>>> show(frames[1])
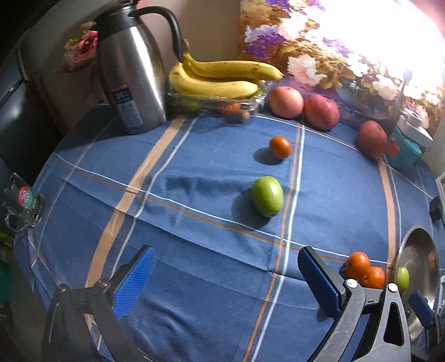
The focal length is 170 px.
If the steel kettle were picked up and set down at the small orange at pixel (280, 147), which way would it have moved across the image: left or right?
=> right
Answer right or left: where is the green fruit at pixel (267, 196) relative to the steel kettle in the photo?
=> right
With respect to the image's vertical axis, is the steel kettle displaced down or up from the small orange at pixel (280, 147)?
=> up
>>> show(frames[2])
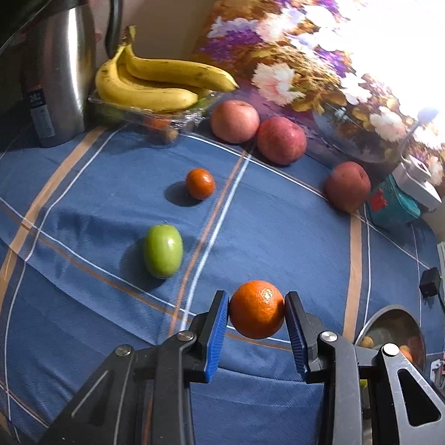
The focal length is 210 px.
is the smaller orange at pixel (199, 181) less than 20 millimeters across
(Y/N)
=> N
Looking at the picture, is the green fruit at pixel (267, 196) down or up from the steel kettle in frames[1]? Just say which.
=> down
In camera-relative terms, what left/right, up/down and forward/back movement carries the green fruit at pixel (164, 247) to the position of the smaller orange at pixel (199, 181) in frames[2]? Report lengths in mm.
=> right 20 millimeters, up 71 millimeters, forward 46 millimeters
